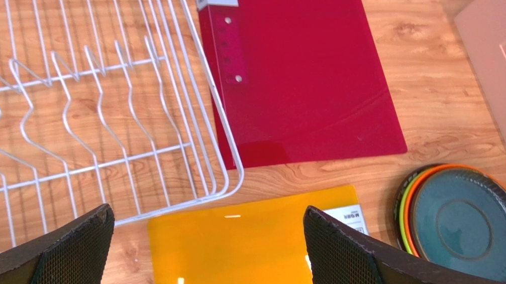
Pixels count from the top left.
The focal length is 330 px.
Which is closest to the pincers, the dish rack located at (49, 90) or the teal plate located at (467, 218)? the dish rack
